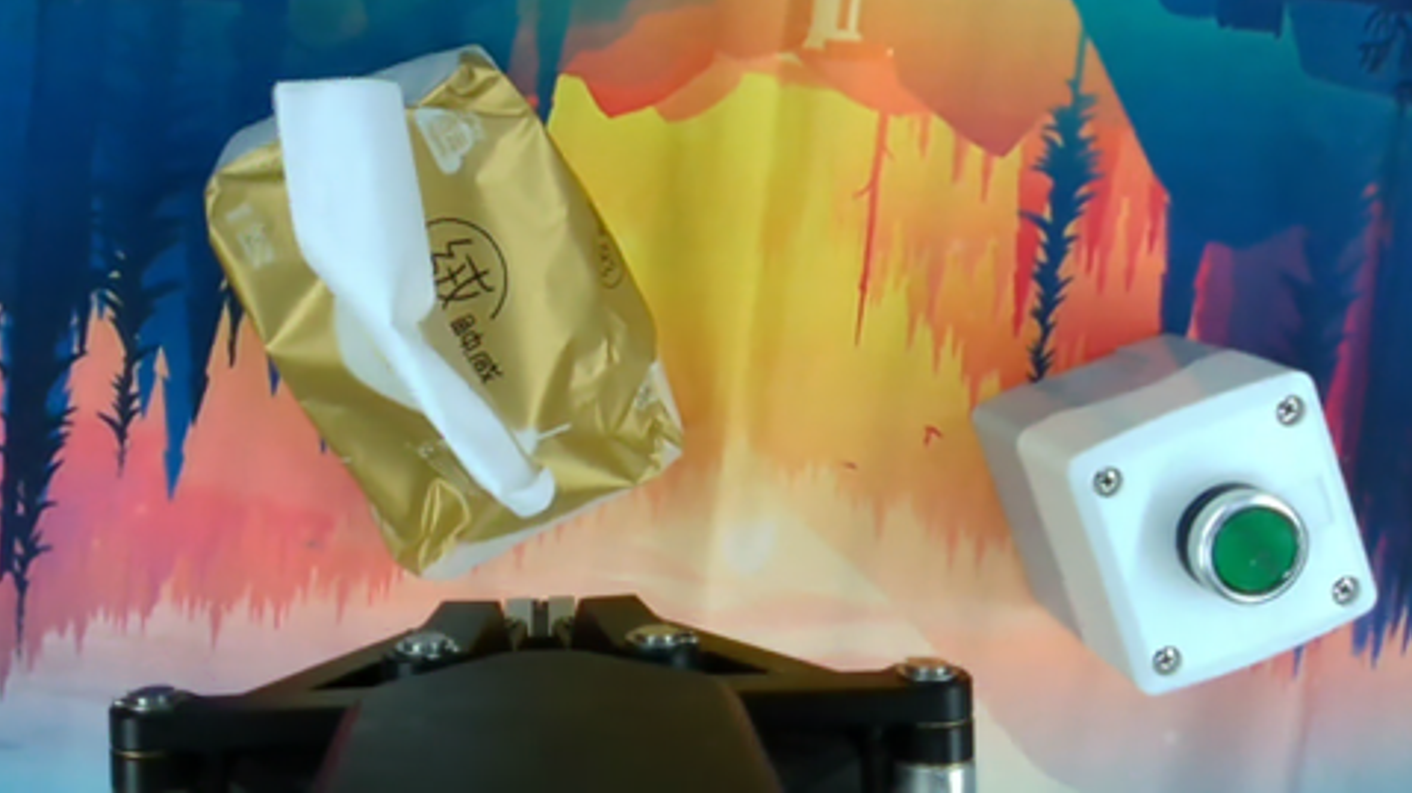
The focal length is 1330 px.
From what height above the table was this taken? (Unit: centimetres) 40.5
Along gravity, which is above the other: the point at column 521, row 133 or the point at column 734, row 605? point at column 521, row 133
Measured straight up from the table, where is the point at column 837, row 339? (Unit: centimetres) 0.0
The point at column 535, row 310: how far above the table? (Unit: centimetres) 5.4
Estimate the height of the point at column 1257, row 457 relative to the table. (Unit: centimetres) 7.1
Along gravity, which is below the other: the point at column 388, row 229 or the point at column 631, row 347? point at column 631, row 347
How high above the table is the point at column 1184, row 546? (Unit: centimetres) 7.6
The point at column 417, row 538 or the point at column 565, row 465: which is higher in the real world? point at column 565, row 465
